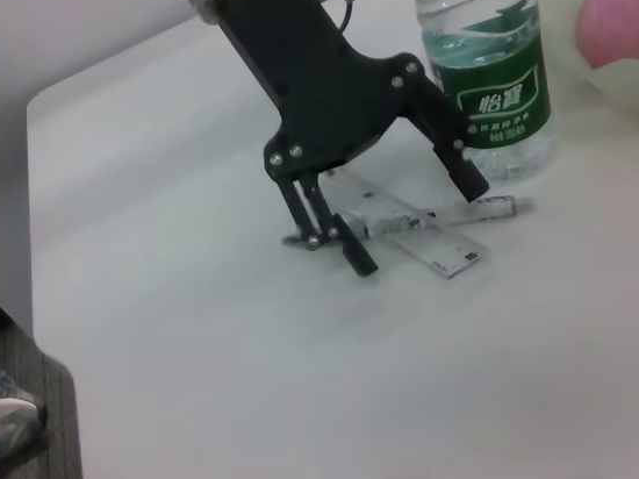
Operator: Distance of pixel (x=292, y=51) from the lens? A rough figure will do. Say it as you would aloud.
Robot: thirty-three centimetres
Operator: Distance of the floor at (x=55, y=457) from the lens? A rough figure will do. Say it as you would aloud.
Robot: one hundred forty-one centimetres
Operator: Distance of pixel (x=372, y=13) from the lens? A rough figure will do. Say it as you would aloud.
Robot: sixty-four centimetres
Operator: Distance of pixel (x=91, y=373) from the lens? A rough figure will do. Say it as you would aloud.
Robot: forty-one centimetres
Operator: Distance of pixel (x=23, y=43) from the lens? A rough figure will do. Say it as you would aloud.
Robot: seventy-four centimetres
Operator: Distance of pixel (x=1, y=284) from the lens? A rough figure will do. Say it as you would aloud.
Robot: eighty-nine centimetres
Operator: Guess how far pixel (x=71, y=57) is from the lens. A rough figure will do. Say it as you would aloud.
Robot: seventy-seven centimetres
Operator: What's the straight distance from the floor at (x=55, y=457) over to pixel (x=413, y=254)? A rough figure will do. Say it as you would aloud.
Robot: one hundred twenty-four centimetres
